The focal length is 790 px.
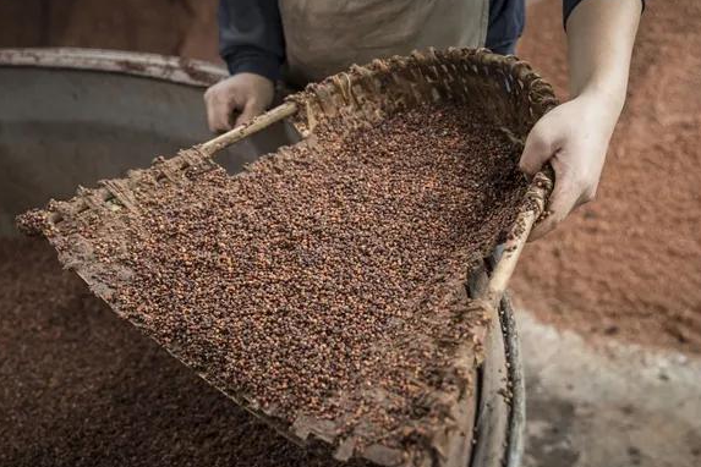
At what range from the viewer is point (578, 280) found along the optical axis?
73.0 inches

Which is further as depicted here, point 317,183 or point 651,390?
point 651,390

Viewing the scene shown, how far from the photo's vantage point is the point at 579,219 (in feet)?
6.30

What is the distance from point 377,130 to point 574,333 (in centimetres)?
84

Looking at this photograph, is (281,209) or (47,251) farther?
(47,251)

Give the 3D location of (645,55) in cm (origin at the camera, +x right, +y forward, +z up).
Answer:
(77, 206, 47)

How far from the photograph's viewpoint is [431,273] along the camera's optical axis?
3.10 feet

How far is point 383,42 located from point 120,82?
0.61 metres

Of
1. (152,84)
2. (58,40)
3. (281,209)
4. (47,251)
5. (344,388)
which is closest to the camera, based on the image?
(344,388)

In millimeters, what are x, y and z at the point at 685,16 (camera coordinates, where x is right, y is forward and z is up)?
(888, 2078, 575)

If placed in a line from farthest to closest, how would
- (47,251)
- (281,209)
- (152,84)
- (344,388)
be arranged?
(47,251), (152,84), (281,209), (344,388)

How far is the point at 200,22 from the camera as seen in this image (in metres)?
2.78

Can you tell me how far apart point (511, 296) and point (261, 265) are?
1.03 meters

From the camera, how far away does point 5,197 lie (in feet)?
6.21

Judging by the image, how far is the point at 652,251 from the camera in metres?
1.82

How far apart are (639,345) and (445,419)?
119 cm

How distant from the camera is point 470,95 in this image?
1.22m

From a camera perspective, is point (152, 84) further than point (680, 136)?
No

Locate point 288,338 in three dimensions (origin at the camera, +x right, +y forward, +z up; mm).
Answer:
(-70, 884, -117)

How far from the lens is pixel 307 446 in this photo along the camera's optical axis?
2.79 ft

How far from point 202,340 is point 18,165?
1.14 m

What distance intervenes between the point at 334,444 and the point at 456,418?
0.13 metres

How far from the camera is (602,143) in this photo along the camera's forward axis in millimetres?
934
